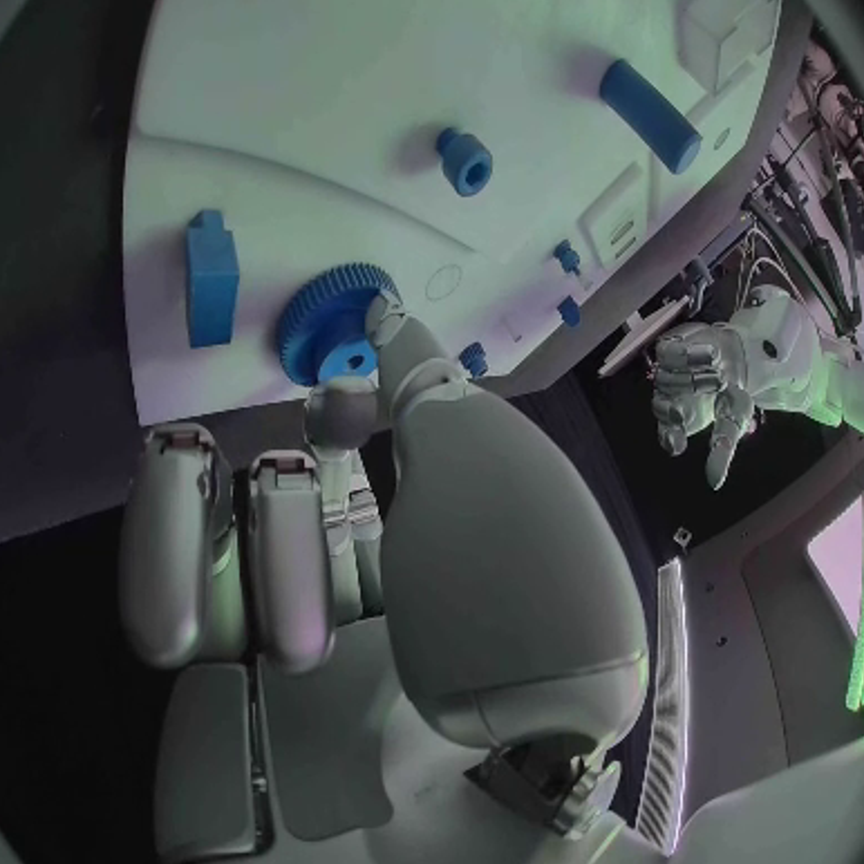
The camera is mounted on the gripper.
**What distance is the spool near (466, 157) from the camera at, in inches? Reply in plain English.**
Relative to the camera, the spool near (466, 157) sits at a depth of 2.6 inches.

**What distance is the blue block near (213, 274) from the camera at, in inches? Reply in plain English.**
Relative to the camera, the blue block near (213, 274) sits at a depth of 2.3 inches.

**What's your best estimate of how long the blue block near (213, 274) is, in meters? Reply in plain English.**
Lengthwise, the blue block near (213, 274) comes in at around 0.031 meters.

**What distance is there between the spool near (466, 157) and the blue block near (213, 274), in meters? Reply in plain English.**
In the real scene, the spool near (466, 157) and the blue block near (213, 274) are separated by 0.068 meters, point to point.

